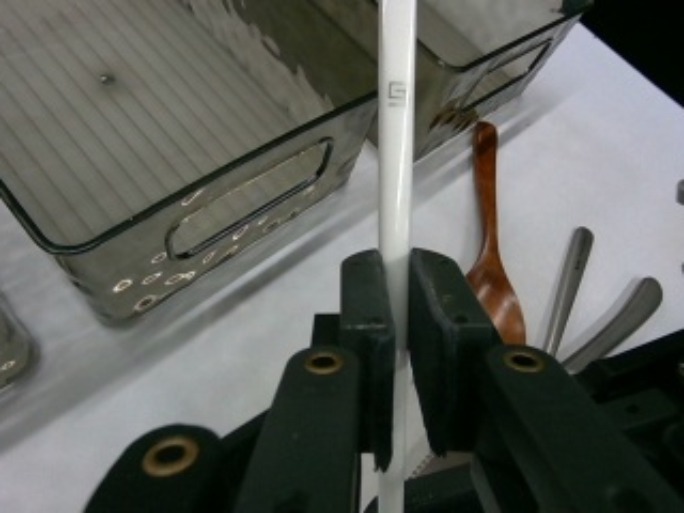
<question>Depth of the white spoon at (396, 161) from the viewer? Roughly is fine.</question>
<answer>Around 9 centimeters.</answer>
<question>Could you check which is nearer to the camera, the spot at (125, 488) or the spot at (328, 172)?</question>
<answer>The spot at (125, 488).</answer>
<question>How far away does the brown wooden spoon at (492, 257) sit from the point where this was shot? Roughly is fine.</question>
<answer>Around 25 centimeters.</answer>
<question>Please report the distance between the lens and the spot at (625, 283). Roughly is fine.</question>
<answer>Around 29 centimeters.</answer>
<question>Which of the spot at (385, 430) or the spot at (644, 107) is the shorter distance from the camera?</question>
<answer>The spot at (385, 430).</answer>
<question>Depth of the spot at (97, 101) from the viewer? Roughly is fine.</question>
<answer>Around 26 centimeters.</answer>
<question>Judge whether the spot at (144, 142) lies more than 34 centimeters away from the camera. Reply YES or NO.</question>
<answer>NO.</answer>
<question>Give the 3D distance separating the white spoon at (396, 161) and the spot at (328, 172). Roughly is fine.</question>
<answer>Around 14 centimeters.</answer>
